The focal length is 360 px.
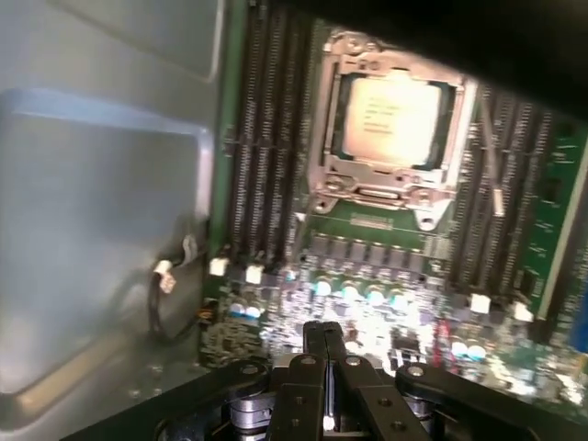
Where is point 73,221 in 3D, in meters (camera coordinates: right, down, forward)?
(-0.070, -0.001, 0.113)

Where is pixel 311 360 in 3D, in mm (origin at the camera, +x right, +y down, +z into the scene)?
(5, 43, 115)

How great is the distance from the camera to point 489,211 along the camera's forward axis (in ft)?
0.606

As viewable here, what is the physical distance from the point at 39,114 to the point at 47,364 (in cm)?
7.4

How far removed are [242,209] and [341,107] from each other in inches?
3.03

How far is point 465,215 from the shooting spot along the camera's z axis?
18.7 centimetres

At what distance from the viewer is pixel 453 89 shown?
0.173m

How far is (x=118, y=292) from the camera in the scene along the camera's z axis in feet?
0.469

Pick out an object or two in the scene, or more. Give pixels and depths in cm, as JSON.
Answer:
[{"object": "cpu cover", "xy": [322, 129], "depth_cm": 18.8}, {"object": "green circuit board", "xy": [368, 231], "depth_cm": 19.7}]

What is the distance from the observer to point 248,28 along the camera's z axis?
0.186 m

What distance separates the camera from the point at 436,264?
19.4 centimetres

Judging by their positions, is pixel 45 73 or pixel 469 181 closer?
pixel 45 73

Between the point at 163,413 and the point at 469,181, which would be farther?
the point at 469,181

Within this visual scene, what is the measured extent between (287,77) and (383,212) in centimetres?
8.7

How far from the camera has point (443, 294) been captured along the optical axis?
0.196m

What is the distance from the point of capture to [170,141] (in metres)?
0.164

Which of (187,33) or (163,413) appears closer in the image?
(163,413)

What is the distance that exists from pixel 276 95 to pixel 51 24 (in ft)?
0.373
